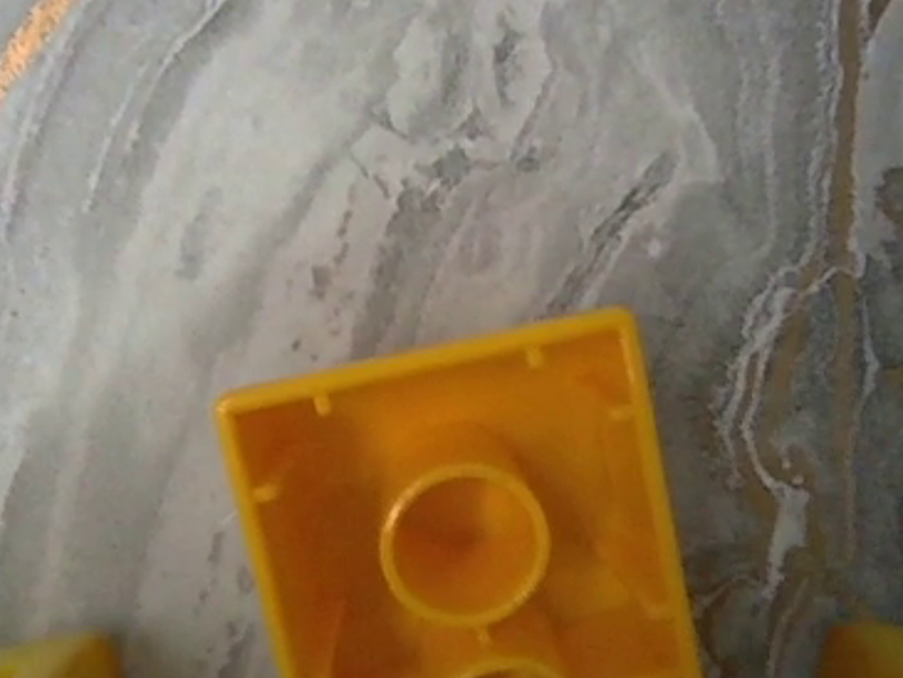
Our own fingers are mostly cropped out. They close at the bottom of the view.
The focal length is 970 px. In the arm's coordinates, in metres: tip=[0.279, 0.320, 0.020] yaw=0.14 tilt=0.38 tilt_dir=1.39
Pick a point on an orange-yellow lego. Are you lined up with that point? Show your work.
Orange-yellow lego: at (453, 506)
Where the gripper would land: (472, 676)
Offset right in the picture ≈ -0.002 m
Offset up in the picture ≈ 0.021 m
Picture right, in the arm's axes = (cos(yaw), sin(yaw)) = (cos(0.14), sin(0.14)) = (0.990, 0.140)
Picture up, in the arm's axes = (-sin(yaw), cos(yaw)) = (-0.140, 0.990)
Move = offset right × picture right + offset up × picture up = -0.002 × (0.990, 0.140) + 0.021 × (-0.140, 0.990) = (-0.005, 0.021) m
Target = tip + move = (0.279, 0.320) + (-0.005, 0.021) = (0.274, 0.341) m
Distance to move = √((-0.005)² + 0.021²) = 0.022 m
Lined up (within 0.02 m)? 0.022 ≥ 0.02, so no
